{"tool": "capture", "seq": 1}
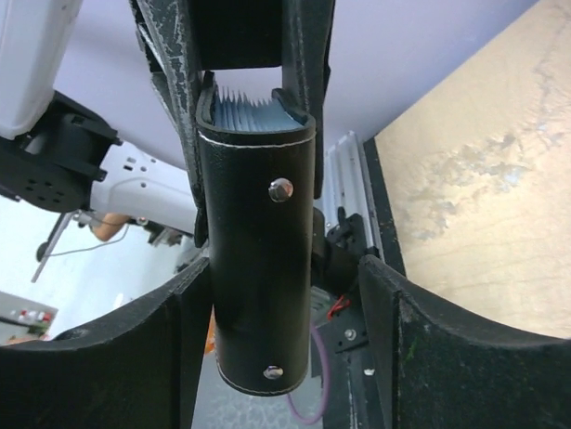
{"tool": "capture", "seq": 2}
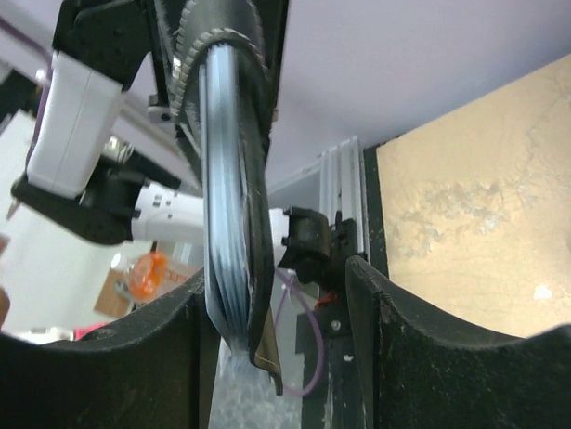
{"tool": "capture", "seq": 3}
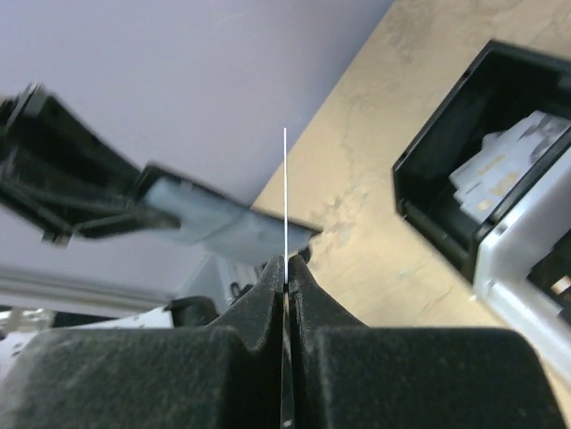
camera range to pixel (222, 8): 52.9cm
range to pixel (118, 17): 49.8cm
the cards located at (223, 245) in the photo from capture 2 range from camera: 8.8cm
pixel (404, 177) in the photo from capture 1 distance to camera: 52.3cm
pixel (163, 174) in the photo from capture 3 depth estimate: 25.7cm
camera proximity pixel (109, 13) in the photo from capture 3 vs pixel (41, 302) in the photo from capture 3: Pixel (109, 13) in the photo from capture 3
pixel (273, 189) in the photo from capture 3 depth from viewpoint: 67.7cm
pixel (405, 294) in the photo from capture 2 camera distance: 9.8cm
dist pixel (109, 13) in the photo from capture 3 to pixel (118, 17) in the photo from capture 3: 1.2cm
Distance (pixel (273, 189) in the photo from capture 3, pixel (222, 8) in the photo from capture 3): 30.0cm
